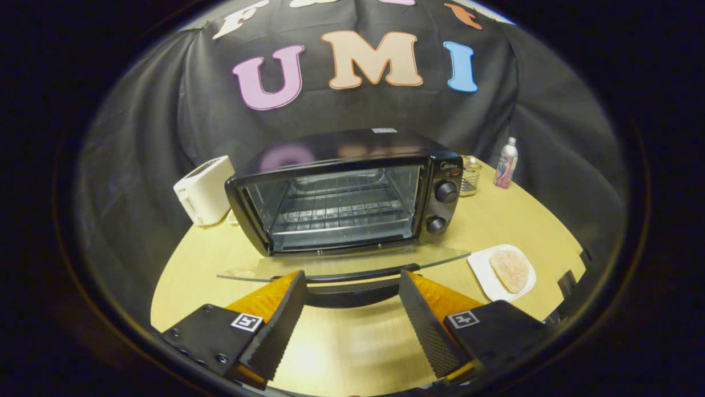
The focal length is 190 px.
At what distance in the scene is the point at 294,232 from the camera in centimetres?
30.7

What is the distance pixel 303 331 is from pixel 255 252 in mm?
216

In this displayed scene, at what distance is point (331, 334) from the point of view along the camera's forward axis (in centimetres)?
18.9

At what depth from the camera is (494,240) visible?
0.305 metres

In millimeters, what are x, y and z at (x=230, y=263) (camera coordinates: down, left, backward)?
(153, 258, -309)

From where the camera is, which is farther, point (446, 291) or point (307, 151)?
point (307, 151)

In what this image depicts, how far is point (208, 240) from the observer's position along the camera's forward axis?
372 mm

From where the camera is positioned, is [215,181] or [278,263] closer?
[278,263]

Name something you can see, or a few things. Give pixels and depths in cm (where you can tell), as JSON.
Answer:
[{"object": "flatbread", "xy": [510, 270]}, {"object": "door handle", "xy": [352, 295]}, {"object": "bottle", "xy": [506, 163], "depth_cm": 42.7}, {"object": "toaster oven", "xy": [343, 199]}, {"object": "white plate", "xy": [482, 271], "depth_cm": 24.2}, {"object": "glass jar", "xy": [470, 176]}]

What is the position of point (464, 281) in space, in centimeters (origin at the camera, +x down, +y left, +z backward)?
(15.6, -18.4, -24.0)

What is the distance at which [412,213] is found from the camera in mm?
289

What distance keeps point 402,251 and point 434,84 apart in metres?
0.690

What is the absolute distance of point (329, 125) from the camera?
643mm

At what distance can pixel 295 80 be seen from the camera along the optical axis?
0.523 metres

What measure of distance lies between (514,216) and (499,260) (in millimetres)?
203

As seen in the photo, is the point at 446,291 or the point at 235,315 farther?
the point at 446,291

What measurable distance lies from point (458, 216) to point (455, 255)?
0.134 metres

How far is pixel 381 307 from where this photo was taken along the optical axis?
22.5cm
